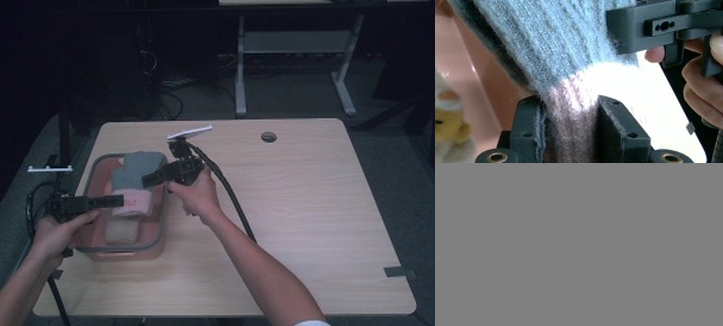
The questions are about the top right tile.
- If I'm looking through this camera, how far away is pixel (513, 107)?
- 22.9 centimetres
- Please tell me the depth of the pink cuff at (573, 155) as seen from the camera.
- 9.4 centimetres
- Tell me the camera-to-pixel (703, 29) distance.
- 15.8 centimetres
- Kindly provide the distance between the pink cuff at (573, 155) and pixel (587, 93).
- 2.4 centimetres
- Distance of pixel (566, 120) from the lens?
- 9.3 centimetres
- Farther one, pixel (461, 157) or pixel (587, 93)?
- pixel (461, 157)
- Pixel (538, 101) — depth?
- 9.6 centimetres
